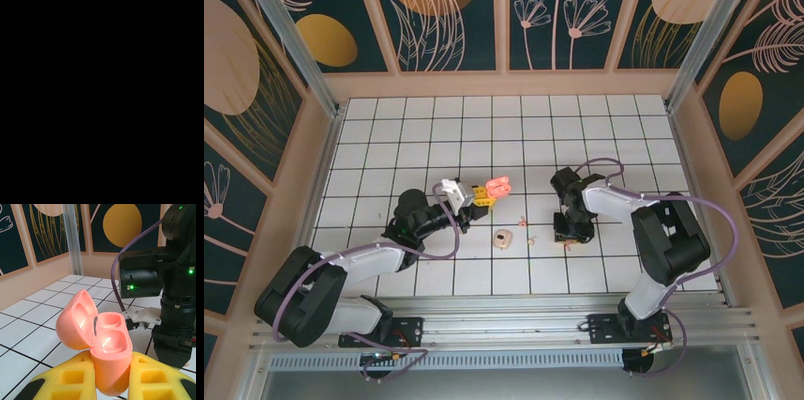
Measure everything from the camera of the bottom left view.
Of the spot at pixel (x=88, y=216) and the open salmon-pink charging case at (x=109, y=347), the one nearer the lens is the open salmon-pink charging case at (x=109, y=347).
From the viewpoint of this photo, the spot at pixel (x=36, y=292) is 689 millimeters away.
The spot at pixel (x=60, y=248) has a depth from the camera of 772 millimeters.
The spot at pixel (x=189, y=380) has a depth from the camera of 62 millimeters.
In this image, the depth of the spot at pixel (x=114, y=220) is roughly 691 millimeters.
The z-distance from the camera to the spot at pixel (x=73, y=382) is 75 millimeters.
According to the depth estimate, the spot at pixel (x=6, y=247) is 556 millimeters from the camera.
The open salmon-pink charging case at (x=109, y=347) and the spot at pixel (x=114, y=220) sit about 715 millimeters from each other.
